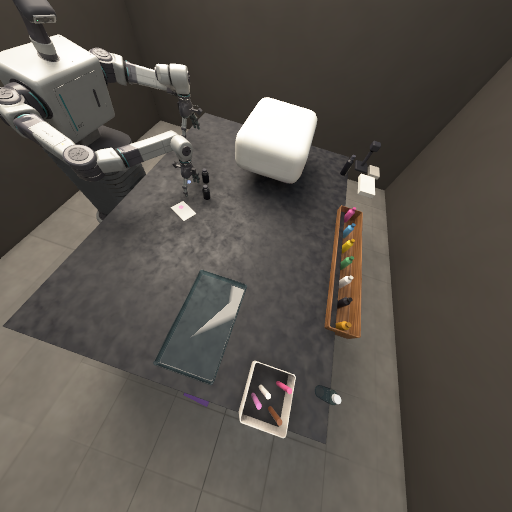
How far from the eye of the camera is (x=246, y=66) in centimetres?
188.0

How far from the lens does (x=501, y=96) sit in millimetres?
1367

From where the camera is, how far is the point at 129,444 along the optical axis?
1092 mm

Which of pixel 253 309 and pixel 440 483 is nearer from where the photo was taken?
pixel 253 309

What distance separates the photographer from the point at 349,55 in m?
1.617

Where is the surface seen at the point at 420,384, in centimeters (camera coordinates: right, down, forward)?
(114.6, 89.5, 126.5)

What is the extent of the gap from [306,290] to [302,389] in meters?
0.390

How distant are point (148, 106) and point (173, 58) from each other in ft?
2.172

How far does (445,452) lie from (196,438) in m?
1.446

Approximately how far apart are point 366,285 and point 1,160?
3154 mm

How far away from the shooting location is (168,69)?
774 millimetres

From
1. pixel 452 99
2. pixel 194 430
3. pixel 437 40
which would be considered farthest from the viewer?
pixel 452 99

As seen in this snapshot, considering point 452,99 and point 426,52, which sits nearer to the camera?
point 426,52

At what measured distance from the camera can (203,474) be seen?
107.2 cm

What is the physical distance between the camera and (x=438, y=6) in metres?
1.307

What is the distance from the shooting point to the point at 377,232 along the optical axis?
84.56 inches

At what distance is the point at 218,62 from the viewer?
1.919 metres

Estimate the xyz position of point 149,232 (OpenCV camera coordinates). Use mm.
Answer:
(-532, -117, 908)

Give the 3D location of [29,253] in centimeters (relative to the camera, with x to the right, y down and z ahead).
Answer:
(-191.9, -2.1, 153.9)

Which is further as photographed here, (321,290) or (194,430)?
(194,430)

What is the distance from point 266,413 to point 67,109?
152.0 centimetres

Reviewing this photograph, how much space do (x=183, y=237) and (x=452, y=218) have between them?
199.3 cm

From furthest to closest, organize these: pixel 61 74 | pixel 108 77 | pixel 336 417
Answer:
pixel 336 417
pixel 108 77
pixel 61 74
